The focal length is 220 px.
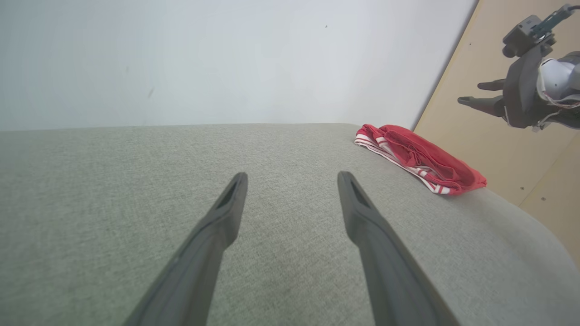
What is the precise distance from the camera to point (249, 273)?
0.12m

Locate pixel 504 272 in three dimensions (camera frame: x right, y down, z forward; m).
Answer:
(0.197, 0.093, 0.191)

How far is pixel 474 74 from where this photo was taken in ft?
3.05

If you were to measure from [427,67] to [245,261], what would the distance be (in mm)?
1116

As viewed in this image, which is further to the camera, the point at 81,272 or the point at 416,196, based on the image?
the point at 416,196

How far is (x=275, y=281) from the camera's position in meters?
0.12

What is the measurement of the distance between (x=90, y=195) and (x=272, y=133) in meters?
0.23

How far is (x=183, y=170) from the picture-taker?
7.20 inches

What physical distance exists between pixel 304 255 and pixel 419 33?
3.138 feet

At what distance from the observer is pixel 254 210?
0.16 meters

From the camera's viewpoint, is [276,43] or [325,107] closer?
[276,43]

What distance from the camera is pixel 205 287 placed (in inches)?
2.67

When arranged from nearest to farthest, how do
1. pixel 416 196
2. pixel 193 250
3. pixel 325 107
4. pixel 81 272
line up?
pixel 193 250
pixel 81 272
pixel 416 196
pixel 325 107

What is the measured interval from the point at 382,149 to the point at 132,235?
1.152ft

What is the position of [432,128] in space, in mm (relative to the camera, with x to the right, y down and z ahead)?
(710, -220, 1077)

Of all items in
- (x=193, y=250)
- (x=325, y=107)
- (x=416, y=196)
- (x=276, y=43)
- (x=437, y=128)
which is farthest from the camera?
(x=437, y=128)

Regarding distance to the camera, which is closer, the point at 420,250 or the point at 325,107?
the point at 420,250

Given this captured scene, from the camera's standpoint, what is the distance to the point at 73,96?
1.039 ft

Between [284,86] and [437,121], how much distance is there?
0.88m

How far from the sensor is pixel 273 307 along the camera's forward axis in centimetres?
10.7

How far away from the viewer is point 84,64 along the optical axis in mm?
308

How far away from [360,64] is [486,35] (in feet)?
2.25

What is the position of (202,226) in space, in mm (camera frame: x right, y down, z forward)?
(-31, 19, 77)
